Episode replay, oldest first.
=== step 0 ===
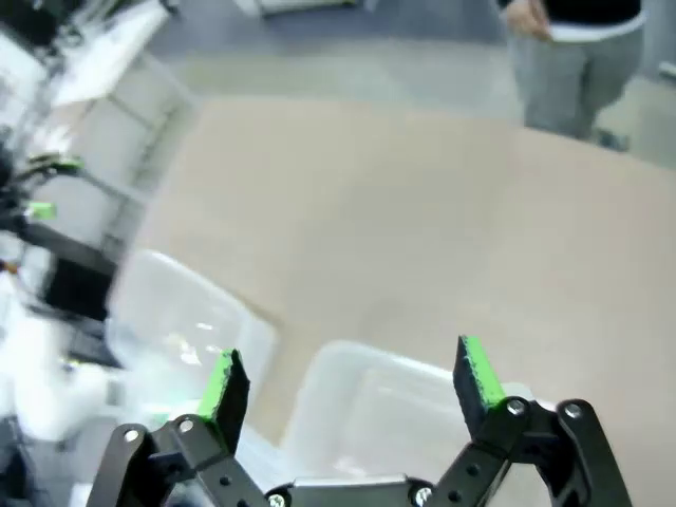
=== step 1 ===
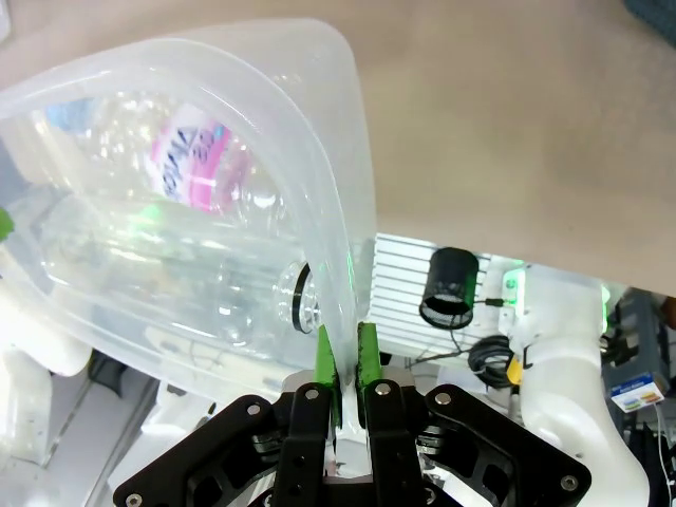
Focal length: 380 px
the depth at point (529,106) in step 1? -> I'd estimate 25.2 centimetres.
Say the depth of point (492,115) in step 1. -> Its depth is about 26.9 centimetres.
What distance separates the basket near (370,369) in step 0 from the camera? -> I'd estimate 51.2 centimetres.
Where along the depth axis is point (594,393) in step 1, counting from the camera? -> It's about 35.6 centimetres away.
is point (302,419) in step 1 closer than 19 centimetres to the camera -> yes
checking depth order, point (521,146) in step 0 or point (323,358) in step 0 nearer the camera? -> I'd say point (323,358) in step 0.
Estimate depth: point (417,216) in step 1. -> Looks like 36.8 centimetres.
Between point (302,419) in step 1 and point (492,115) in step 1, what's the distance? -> approx 26.7 centimetres
